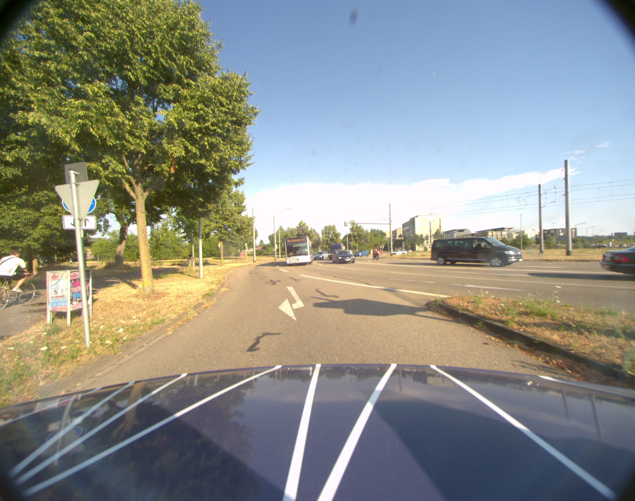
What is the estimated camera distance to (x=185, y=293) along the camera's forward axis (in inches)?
360

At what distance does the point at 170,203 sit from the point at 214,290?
15.9ft

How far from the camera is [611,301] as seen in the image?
19.0ft

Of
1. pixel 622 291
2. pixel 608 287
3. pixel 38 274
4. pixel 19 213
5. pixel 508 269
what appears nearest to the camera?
pixel 622 291

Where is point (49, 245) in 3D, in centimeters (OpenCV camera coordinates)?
(-1710, -48, 1416)

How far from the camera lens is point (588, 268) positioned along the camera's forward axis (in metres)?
8.56

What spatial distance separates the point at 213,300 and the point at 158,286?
214 inches

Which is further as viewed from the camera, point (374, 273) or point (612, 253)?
point (374, 273)

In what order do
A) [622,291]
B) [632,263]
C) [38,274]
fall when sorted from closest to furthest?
[622,291] < [632,263] < [38,274]

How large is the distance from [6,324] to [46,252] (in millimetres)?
12921

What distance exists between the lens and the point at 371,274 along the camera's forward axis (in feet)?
42.8

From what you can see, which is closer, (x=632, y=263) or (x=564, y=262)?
(x=632, y=263)

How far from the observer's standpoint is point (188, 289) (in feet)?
33.8

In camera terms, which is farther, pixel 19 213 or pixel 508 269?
pixel 19 213

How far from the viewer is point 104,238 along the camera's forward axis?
57.7 m

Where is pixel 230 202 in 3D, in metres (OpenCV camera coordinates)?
(-10.20, -5.79, 25.66)

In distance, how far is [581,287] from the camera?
7.45m

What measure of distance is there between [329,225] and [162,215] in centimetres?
5345

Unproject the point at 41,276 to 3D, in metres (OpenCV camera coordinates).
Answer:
(-18.52, 1.55, 14.92)

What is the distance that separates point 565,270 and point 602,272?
3178 mm

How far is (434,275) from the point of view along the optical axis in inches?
451

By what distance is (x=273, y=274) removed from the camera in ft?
53.5

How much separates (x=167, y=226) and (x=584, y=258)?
3449cm
